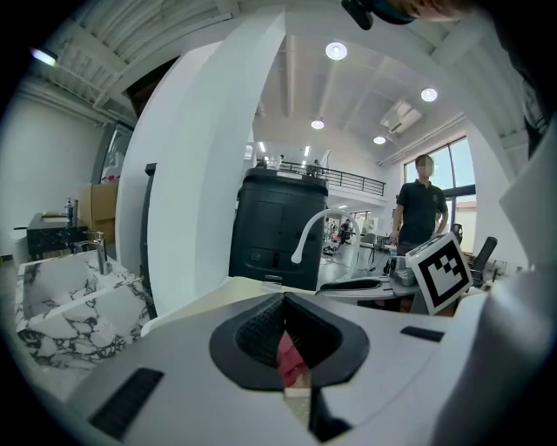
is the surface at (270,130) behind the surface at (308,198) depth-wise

yes

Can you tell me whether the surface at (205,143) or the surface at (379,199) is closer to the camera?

surface at (205,143)

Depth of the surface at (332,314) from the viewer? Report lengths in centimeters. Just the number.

6.4

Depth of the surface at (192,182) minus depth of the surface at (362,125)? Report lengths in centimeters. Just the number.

-360.3

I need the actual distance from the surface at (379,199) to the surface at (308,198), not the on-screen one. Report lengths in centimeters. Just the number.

609.8

